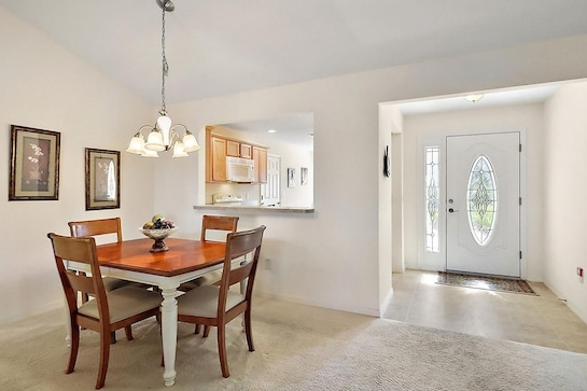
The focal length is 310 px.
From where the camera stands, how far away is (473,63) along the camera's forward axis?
2.56 meters

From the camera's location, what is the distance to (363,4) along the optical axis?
2.22 metres

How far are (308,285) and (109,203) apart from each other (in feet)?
8.35

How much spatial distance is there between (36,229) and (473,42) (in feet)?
14.1

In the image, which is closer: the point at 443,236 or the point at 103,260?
the point at 103,260

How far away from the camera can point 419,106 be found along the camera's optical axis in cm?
418

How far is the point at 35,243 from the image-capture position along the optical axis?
3081mm

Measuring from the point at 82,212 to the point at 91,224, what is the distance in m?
0.83

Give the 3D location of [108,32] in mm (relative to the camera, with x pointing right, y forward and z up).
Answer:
(-1726, 2896, 1516)

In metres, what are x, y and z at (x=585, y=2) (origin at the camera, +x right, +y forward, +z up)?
(1.89, 2.00, 1.25)

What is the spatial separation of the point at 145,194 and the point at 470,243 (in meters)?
4.57

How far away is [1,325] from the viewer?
2782 mm

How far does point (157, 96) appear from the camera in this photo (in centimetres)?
395

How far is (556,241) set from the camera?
145 inches

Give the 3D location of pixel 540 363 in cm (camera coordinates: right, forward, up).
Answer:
(170, 215, -116)

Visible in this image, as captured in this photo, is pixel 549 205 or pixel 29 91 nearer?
pixel 29 91

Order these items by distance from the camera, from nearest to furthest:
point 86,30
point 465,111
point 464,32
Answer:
point 464,32 → point 86,30 → point 465,111

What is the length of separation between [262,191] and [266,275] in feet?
9.82

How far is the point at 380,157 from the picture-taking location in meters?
3.05

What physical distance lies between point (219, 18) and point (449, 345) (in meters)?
3.17

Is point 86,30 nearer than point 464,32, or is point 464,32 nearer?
point 464,32

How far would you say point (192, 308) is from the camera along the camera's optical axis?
205 centimetres

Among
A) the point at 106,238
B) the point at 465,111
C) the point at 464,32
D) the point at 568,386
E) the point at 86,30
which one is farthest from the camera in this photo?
the point at 465,111
